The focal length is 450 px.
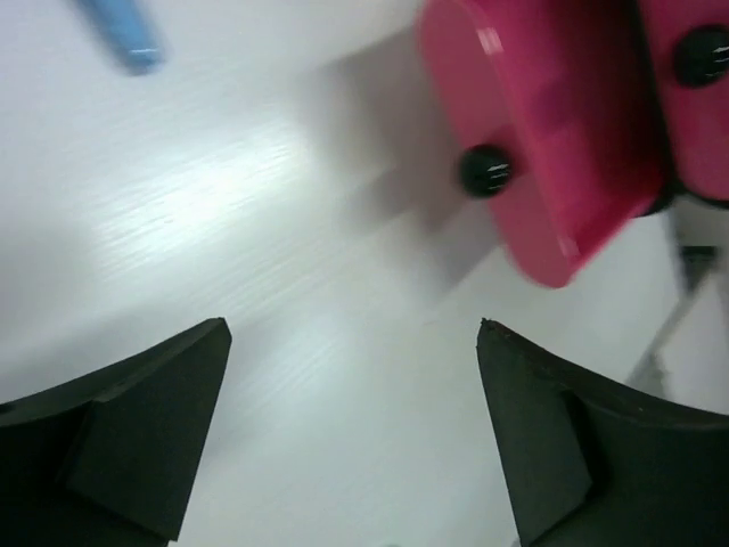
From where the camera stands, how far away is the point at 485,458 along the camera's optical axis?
1.195ft

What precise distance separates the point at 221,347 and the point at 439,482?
10.02 inches

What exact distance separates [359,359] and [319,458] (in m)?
0.067

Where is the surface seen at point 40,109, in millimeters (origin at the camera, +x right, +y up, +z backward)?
(-148, 74, -199)

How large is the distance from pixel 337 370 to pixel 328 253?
7.5 centimetres

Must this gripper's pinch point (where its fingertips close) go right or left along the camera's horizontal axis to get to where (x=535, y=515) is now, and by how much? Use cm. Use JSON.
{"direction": "right", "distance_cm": 4.4}

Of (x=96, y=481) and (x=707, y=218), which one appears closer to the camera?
(x=96, y=481)

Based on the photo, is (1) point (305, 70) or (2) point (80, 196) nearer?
(2) point (80, 196)

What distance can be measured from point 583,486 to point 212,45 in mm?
258

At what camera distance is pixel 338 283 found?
285mm

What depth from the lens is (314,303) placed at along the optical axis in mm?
276

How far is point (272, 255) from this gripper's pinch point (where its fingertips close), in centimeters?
12.5

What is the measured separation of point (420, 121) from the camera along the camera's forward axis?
0.318m

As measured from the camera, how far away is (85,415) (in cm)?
7.7

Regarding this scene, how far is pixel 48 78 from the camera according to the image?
0.200 metres

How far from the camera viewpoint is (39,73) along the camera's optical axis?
199 mm

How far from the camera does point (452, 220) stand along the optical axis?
337mm

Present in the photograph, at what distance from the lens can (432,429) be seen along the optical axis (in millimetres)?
331

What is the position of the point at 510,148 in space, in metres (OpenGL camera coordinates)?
(0.076, 0.067, -0.239)

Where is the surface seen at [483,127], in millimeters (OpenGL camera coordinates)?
(63, 81, -245)

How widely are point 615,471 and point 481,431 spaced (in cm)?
31.3

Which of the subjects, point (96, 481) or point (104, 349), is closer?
point (96, 481)

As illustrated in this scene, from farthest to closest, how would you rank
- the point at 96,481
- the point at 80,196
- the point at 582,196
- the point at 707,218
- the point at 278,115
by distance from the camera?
the point at 707,218, the point at 582,196, the point at 278,115, the point at 80,196, the point at 96,481

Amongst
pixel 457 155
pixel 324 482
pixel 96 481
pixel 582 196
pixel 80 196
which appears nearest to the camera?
pixel 96 481

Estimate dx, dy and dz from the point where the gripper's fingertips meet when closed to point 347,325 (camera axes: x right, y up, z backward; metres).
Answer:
(-0.007, -0.015, -0.140)

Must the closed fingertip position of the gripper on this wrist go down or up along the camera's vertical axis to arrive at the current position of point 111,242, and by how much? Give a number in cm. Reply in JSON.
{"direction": "up", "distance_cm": 3.4}

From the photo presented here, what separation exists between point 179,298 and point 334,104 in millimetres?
149
